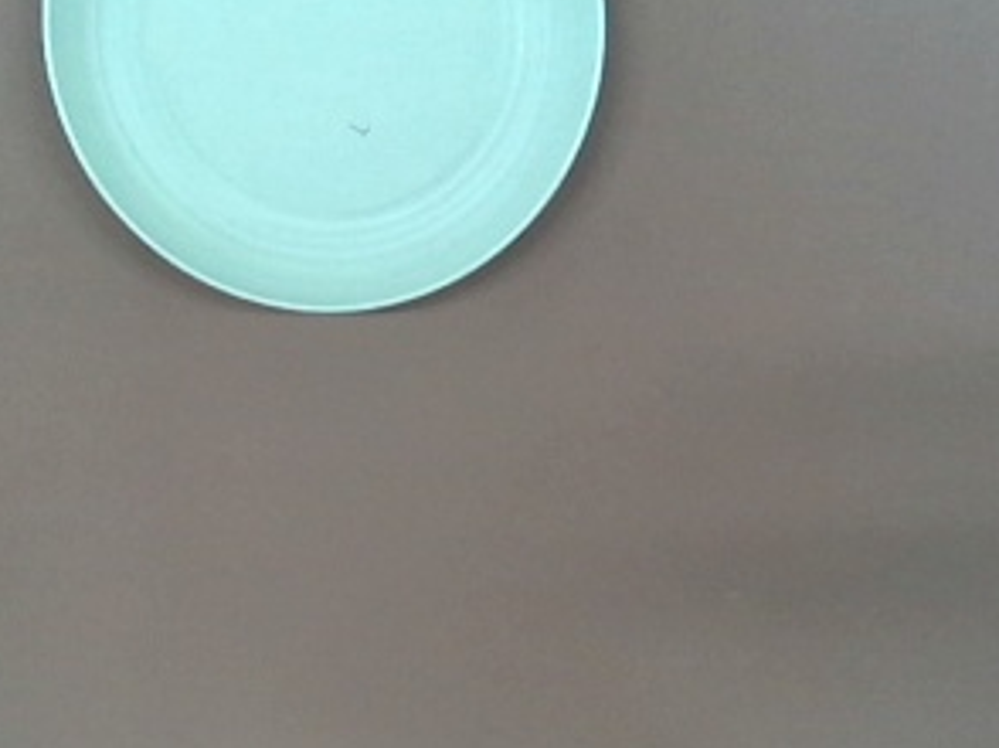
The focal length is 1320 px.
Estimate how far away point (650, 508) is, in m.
0.60
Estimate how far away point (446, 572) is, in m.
0.61
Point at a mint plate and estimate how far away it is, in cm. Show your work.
Position in the image: (327, 18)
Opposite edges: (42, 22), (606, 22)
Size in pixels = 606 - 42 = 564 px
True size: about 22.8 cm
Depth = focal length * true size / size in pixels = 1320 * 22.8 / 564 = 53.4 cm
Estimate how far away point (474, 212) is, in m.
0.56
